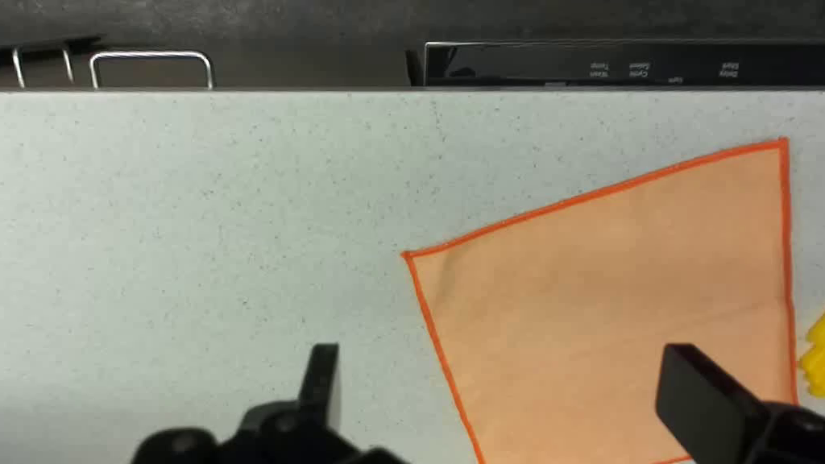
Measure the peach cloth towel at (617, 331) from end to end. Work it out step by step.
Physical span ≈ 27.9 cm
Endpoints: (450, 385), (790, 277)
Span in pixels = sqrt((790 - 450)^2 + (385 - 277)^2) = 357 px
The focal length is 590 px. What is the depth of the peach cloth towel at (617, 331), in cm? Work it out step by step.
Distance = focal length * physical span / span in pixels = 590 * 27.9 / 357 = 46.1 cm
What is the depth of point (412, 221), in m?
0.451
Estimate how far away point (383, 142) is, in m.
0.425
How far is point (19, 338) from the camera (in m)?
0.510
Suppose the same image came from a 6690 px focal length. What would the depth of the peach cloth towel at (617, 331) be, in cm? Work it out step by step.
Distance = focal length * physical span / span in pixels = 6690 * 27.9 / 357 = 522.8 cm
